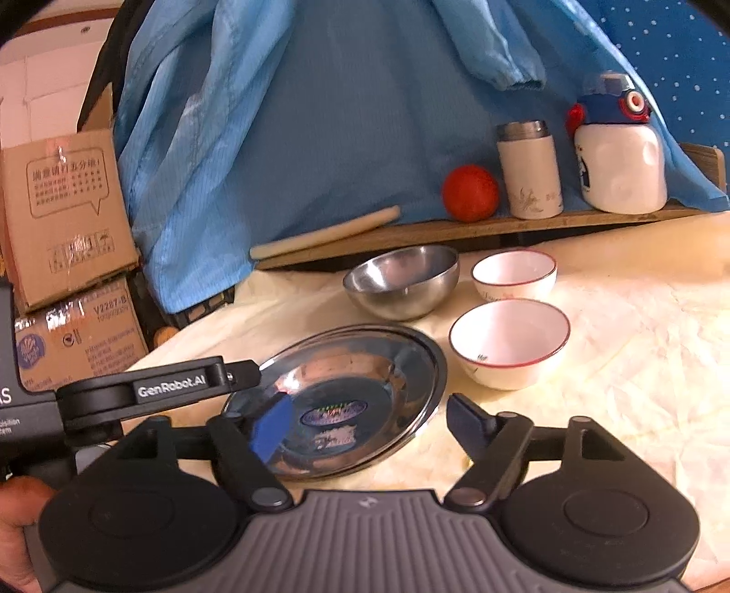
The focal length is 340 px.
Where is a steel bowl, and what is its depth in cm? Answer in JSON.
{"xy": [393, 274], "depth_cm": 39.0}
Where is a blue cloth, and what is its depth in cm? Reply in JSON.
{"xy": [267, 120], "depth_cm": 42.9}
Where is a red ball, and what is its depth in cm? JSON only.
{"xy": [470, 192], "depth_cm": 36.0}
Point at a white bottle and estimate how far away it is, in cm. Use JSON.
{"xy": [525, 145], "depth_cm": 29.6}
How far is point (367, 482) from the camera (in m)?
0.181
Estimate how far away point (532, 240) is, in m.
0.383
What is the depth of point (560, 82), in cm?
30.2
